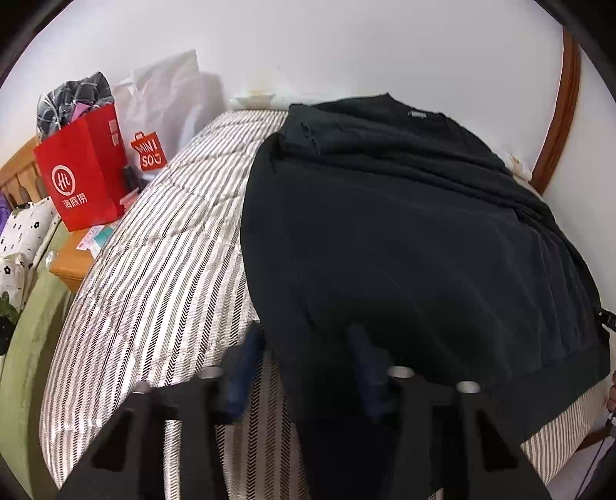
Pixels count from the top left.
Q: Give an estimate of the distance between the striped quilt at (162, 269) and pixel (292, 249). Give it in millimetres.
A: 94
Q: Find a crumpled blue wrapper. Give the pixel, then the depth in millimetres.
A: Not visible
